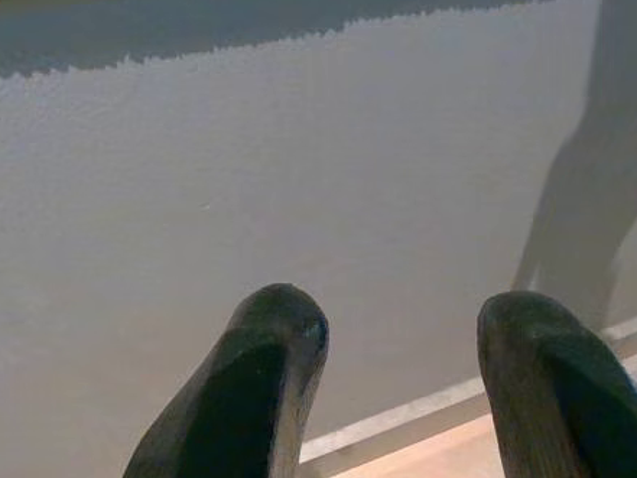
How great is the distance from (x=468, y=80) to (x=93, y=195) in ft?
0.617

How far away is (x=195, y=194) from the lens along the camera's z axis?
286mm

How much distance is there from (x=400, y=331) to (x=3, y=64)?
373 mm

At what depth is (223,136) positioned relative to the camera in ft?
0.870

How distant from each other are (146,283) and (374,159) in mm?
141

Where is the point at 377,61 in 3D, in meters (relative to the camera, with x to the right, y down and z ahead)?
(0.027, -0.079, 0.263)

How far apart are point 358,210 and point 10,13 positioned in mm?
203

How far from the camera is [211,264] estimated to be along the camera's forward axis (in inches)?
13.06

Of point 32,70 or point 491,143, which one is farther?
point 491,143

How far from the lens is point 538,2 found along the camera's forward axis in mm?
270

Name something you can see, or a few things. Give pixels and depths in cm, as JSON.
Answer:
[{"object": "grey wall", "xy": [249, 201], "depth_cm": 30.4}]

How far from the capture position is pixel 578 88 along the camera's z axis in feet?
1.087

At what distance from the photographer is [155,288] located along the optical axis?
0.329 meters

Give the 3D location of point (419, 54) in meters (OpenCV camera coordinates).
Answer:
(0.047, -0.085, 0.269)

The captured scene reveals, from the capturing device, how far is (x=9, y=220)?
25.8 cm

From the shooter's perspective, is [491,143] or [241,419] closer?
[241,419]

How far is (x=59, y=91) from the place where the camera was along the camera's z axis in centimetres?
22.0

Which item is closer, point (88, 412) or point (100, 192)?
point (100, 192)
